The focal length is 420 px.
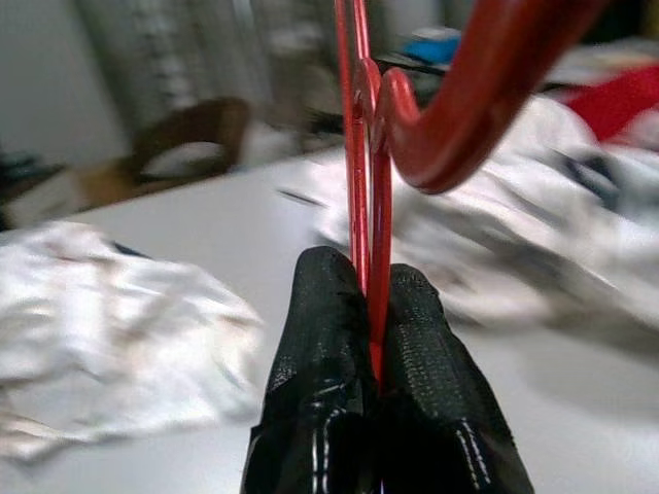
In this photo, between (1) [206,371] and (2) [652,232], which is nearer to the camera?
(2) [652,232]

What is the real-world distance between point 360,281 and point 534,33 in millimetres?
54

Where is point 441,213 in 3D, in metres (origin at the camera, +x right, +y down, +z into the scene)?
(0.082, -0.022, 0.305)

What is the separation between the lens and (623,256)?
23.6 centimetres

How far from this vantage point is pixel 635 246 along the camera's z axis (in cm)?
23.8

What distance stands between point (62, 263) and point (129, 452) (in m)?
0.15

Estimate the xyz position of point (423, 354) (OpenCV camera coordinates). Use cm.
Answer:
(1.4, 1.7, 6.2)

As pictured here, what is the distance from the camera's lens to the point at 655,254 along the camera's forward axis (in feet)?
0.76

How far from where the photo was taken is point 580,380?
0.24m

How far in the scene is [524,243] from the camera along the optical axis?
0.910 ft

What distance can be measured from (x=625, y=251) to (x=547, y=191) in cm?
7.2

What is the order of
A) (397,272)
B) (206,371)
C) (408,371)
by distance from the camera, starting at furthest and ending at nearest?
1. (206,371)
2. (397,272)
3. (408,371)

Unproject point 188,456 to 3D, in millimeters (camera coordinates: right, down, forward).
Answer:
(-85, 128, 251)

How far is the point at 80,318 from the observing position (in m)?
0.29

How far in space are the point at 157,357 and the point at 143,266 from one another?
78mm

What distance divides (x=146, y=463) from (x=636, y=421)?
0.908ft

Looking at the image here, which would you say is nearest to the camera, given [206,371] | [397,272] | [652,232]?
[397,272]

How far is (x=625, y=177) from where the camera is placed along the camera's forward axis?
11.38 inches

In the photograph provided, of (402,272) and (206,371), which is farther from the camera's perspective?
(206,371)

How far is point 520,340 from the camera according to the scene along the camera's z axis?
0.911 ft

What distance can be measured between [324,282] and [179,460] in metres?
0.23

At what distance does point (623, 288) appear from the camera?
0.738 feet

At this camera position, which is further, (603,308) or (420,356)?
(603,308)
